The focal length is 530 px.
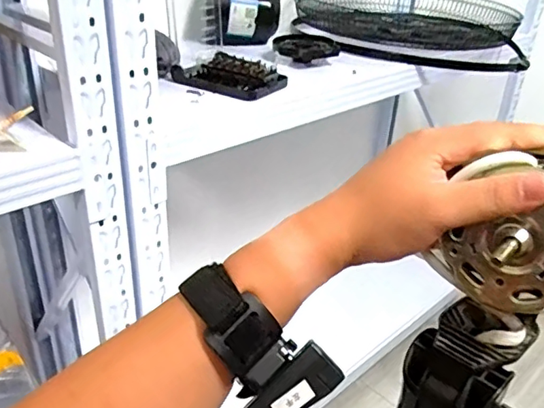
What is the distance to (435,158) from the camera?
0.297 metres

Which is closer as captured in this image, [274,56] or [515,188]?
[515,188]

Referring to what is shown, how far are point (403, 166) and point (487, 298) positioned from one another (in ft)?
0.289

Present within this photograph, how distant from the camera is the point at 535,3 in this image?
135.0cm

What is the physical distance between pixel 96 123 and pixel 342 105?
0.433 metres

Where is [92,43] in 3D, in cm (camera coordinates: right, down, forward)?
(-19.8, -17.7, 58.5)

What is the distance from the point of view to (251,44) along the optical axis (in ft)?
3.635

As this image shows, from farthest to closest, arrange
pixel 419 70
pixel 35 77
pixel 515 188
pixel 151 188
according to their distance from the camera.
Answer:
pixel 419 70, pixel 35 77, pixel 151 188, pixel 515 188

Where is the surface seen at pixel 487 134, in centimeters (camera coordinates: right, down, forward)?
(12.1, -3.9, 29.7)

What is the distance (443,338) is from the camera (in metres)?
0.319

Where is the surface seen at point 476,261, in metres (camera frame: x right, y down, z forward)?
(0.114, 0.032, 0.295)

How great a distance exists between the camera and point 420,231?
283mm

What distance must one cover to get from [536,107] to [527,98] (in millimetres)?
47

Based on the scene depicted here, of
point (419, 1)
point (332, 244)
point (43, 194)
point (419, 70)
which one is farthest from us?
point (419, 1)

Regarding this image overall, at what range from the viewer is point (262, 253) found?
1.014 feet

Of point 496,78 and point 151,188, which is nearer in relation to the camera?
point 151,188

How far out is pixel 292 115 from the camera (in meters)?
0.832

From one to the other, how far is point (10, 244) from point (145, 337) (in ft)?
2.562

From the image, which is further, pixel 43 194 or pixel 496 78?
pixel 496 78

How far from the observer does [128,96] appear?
62.5 cm

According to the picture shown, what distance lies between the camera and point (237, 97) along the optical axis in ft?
2.603

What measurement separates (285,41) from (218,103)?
0.308m

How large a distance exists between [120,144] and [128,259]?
6.64 inches
